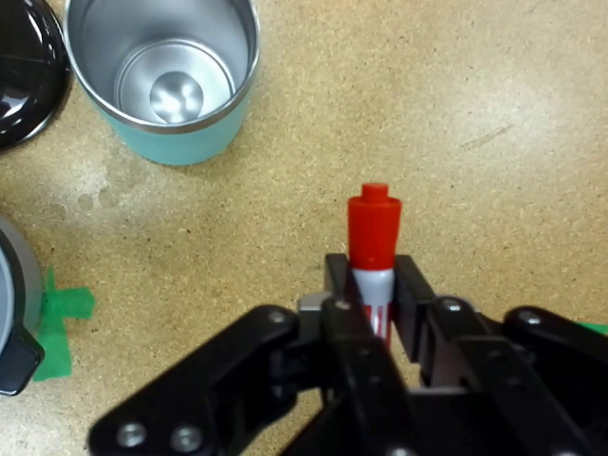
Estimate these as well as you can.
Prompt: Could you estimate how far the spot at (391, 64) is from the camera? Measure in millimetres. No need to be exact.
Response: 343

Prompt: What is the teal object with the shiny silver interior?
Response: An open insulated tumbler

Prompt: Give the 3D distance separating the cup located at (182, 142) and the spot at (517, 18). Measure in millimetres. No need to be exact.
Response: 288

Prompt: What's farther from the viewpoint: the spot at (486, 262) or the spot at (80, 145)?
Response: spot at (486, 262)

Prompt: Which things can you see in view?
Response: I can see a red and white marker, a teal tumbler, a round glossy black object, part of a grey and black container, green tape and my black gripper.

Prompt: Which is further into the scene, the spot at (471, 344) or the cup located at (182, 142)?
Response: cup located at (182, 142)

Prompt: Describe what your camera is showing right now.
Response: My black gripper is holding a red-capped marker above a speckled tan tabletop, with an open metal-lined tumbler and other items near the left edge.

